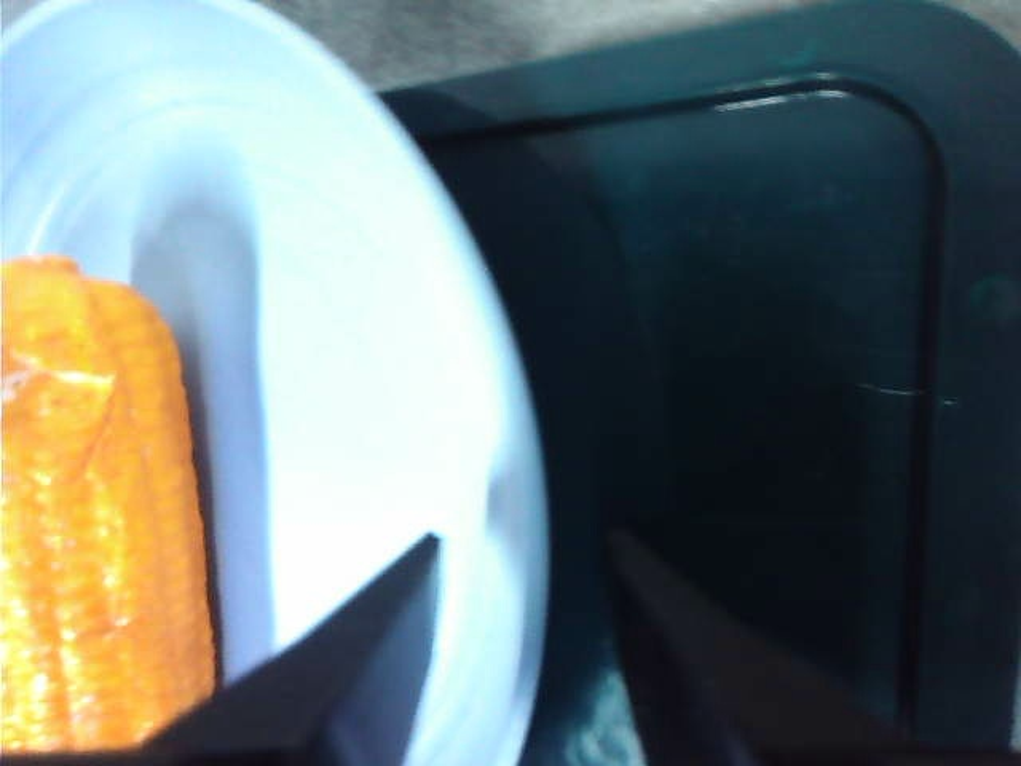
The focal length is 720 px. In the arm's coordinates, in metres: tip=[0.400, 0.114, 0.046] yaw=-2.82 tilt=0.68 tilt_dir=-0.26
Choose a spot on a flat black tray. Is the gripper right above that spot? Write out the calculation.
Flat black tray: at (766, 319)
Going straight down, the gripper lands at: (529, 553)
Gap right in the picture ≈ 0.036 m
Gap up in the picture ≈ 0.040 m
Picture right, in the arm's axes = (cos(yaw), sin(yaw)) = (cos(-2.82), sin(-2.82)) = (-0.949, -0.316)
Picture up, in the arm's axes = (-sin(yaw), cos(yaw)) = (0.316, -0.949)
Move = gap right × picture right + gap up × picture up = 0.036 × (-0.949, -0.316) + 0.040 × (0.316, -0.949) = (-0.022, -0.049) m
Goal = tip + move = (0.400, 0.114) + (-0.022, -0.049) = (0.378, 0.065) m
Distance to move = √((-0.022)² + (-0.049)²) = 0.054 m
Lined up (within 0.02 m)? 0.054 ≥ 0.02, so no
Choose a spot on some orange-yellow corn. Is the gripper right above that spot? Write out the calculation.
Orange-yellow corn: at (96, 511)
Going straight down, the gripper lands at: (529, 553)
Gap right in the picture ≈ -0.084 m
Gap up in the picture ≈ 0.002 m
Picture right, in the arm's axes = (cos(yaw), sin(yaw)) = (cos(-2.82), sin(-2.82)) = (-0.949, -0.316)
Picture up, in the arm's axes = (-sin(yaw), cos(yaw)) = (0.316, -0.949)
Move = gap right × picture right + gap up × picture up = -0.084 × (-0.949, -0.316) + 0.002 × (0.316, -0.949) = (0.080, 0.025) m
Goal = tip + move = (0.400, 0.114) + (0.080, 0.025) = (0.480, 0.139) m
Distance to move = √(0.080² + 0.025²) = 0.084 m
Lined up (within 0.02 m)? 0.084 ≥ 0.02, so no
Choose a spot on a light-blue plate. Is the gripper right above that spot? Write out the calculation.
Light-blue plate: at (351, 319)
Going straight down, the gripper lands at: (529, 553)
Gap right in the picture ≈ -0.046 m
Gap up in the picture ≈ 0.041 m
Picture right, in the arm's axes = (cos(yaw), sin(yaw)) = (cos(-2.82), sin(-2.82)) = (-0.949, -0.316)
Picture up, in the arm's axes = (-sin(yaw), cos(yaw)) = (0.316, -0.949)
Move = gap right × picture right + gap up × picture up = -0.046 × (-0.949, -0.316) + 0.041 × (0.316, -0.949) = (0.057, -0.024) m
Goal = tip + move = (0.400, 0.114) + (0.057, -0.024) = (0.457, 0.090) m
Distance to move = √(0.057² + (-0.024)²) = 0.062 m
Lined up (within 0.02 m)? 0.062 ≥ 0.02, so no
